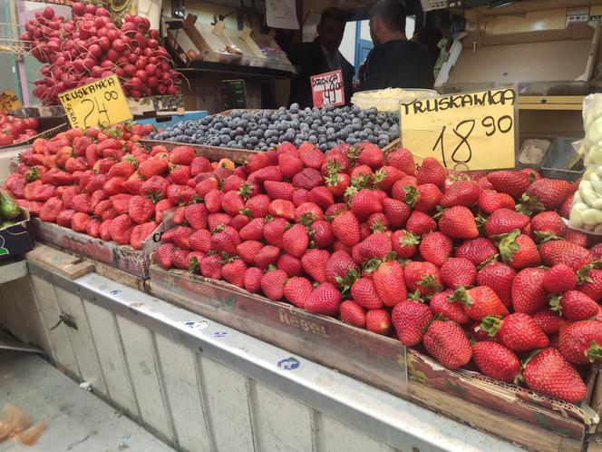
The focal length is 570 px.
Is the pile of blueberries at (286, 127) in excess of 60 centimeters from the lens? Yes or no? Yes
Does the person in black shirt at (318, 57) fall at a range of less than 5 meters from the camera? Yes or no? Yes
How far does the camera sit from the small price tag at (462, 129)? 102.2 centimeters
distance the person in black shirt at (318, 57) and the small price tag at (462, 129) 182.9 centimeters
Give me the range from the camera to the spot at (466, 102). 100.8 centimeters
